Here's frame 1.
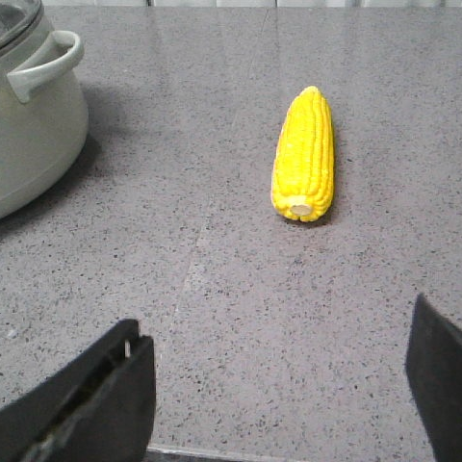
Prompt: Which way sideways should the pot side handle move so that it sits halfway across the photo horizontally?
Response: right

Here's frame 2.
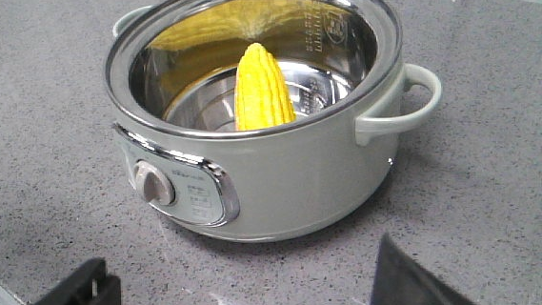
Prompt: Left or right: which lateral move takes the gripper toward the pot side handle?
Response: right

